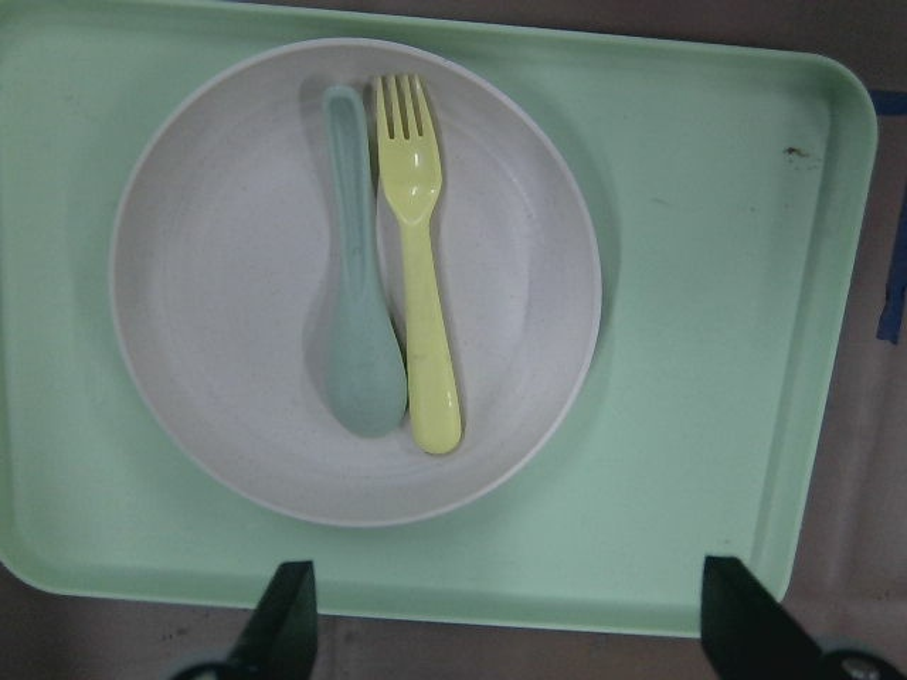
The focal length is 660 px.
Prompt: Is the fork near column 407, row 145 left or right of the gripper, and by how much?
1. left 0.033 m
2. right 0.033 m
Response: 1

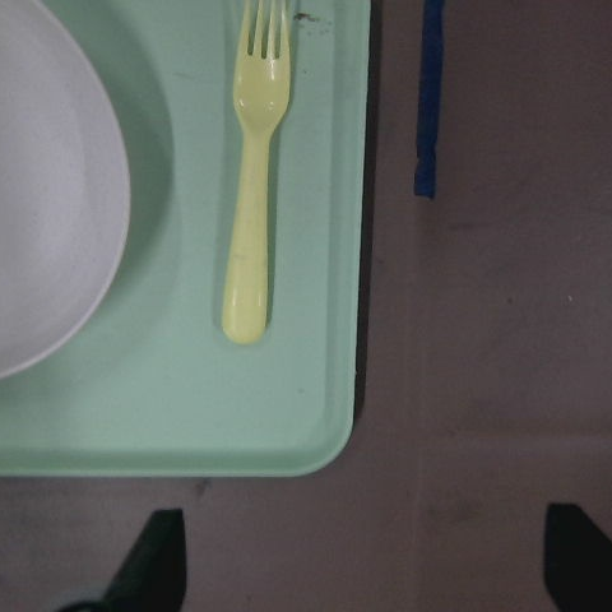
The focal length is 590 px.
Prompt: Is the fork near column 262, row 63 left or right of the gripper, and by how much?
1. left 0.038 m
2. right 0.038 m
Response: 1

